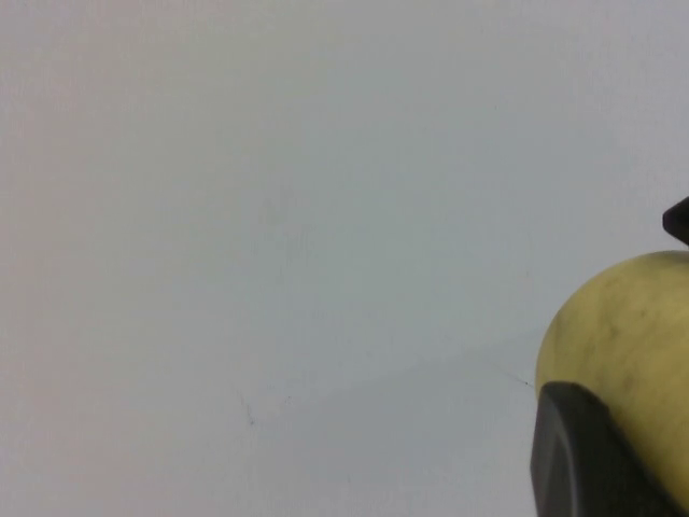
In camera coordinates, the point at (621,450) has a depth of 8.9 centimetres.
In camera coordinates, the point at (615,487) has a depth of 8.0 centimetres.
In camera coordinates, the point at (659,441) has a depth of 9.5 centimetres.
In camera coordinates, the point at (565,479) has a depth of 9.2 centimetres.
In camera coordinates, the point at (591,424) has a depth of 9.5 centimetres.
